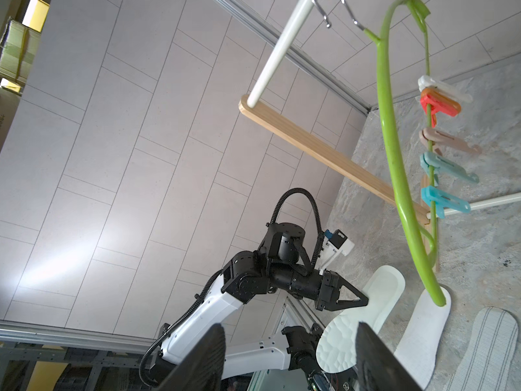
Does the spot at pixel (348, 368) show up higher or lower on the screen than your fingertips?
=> Lower.
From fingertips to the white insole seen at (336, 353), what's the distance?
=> 16.0 inches.
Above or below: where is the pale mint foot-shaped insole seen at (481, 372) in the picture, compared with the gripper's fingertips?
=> Below.
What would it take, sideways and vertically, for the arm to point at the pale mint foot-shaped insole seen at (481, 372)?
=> 12.3 inches right, then 11.3 inches down.
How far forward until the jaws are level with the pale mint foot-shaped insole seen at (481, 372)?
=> 5.6 inches.
